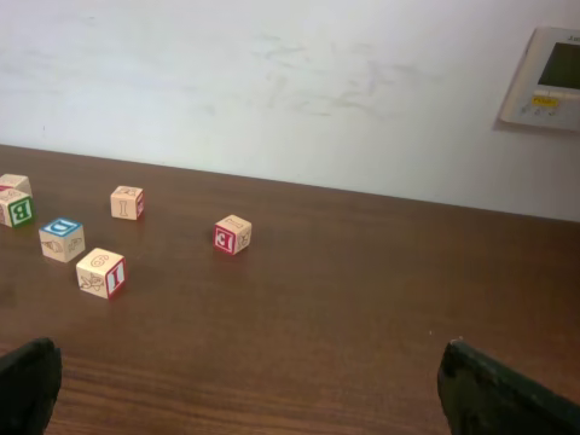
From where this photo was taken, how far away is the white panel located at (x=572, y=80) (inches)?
Depth: 22.2 in.

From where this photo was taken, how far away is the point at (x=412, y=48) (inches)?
Depth: 21.7 in.

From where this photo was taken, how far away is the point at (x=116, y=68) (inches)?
Depth: 21.5 in.

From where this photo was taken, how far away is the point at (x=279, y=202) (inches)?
Depth: 22.3 in.

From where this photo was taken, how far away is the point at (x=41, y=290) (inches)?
Depth: 13.0 in.

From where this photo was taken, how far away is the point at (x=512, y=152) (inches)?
Depth: 24.8 in.

